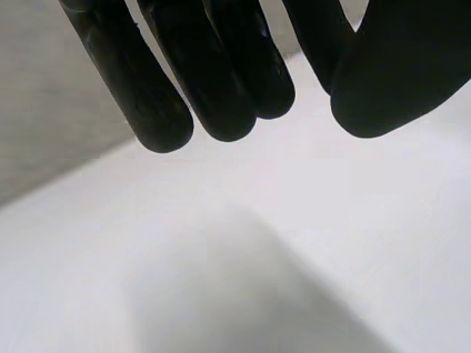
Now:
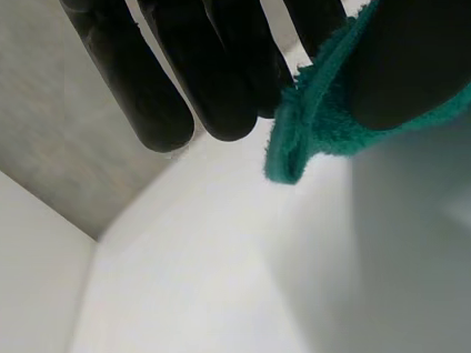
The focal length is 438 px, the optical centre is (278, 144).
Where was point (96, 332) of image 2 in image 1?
out of view
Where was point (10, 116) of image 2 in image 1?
out of view
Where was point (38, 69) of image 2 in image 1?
out of view
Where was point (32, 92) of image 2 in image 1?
out of view
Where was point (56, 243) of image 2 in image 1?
out of view
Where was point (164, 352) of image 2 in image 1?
out of view
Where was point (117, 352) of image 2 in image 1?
out of view
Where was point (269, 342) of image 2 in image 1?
out of view
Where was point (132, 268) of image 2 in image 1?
out of view
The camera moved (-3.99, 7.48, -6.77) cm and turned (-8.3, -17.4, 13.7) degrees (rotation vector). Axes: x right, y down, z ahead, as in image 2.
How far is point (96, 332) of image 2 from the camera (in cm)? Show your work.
In image 1: out of view, so can't triangulate
Estimated depth ≈ 42.3 cm
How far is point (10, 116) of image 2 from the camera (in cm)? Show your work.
In image 1: out of view, so can't triangulate
Estimated depth ≈ 60.1 cm
